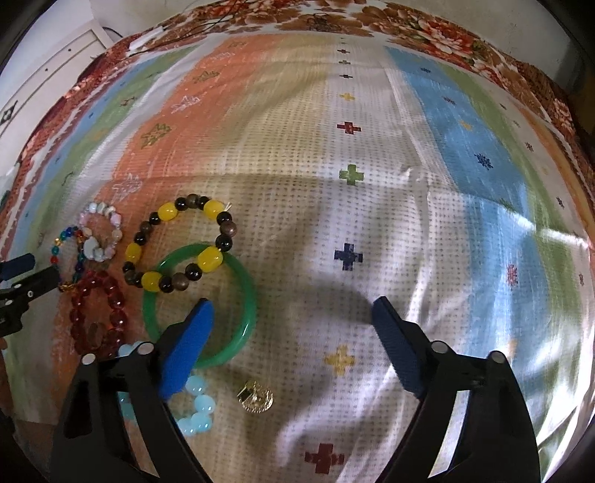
[request] Can you tell how far point column 278, row 345 is from the camera? (in centimeters)
[reply] 10.9
[request] the depth at point column 428, row 184? (in centimeters)
[reply] 14.4
[request] Which is nearest the camera out of point column 485, row 200 and point column 360, row 375?
[reply] point column 360, row 375
[request] Judge whether point column 408, row 359 lies more than 15 cm away from the camera. Yes or no?
[reply] No.
[request] camera to point column 295, row 338 distance pls
(in centimeters)
[reply] 11.0
[request] How far away does point column 239, row 160 sit from the point where this was shot? (in centimeters)
[reply] 15.9
[request] Point column 485, row 200 from point column 428, row 184, distance? (in centimeters)
[reply] 5.8
